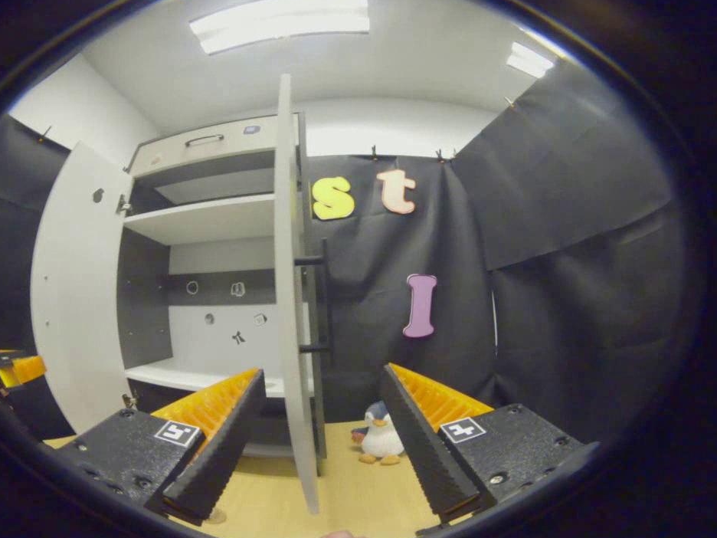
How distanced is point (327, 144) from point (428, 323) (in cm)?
117.0

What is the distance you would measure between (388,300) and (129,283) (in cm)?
93.0

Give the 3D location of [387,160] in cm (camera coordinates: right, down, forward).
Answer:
(17.1, -63.4, 116.3)

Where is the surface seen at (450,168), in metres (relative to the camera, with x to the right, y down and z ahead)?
(0.502, -0.580, 1.122)

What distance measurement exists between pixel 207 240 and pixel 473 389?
4.286 ft

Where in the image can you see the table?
[353, 490]

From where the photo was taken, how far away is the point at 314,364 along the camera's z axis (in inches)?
17.29

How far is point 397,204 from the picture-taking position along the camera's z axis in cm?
108.9

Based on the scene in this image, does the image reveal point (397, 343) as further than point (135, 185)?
Yes

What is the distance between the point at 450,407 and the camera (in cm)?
9.3

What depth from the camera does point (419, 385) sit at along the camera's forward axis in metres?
0.119

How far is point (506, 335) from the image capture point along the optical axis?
35.53 inches

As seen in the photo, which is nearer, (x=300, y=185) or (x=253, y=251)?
(x=300, y=185)

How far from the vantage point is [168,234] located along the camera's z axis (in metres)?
0.548

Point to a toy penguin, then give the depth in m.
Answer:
[378,440], 0.542 m

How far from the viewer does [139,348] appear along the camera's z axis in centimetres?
44.8

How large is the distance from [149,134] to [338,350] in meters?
2.333

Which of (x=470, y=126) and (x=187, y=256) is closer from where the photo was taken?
(x=187, y=256)

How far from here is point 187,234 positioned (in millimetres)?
582
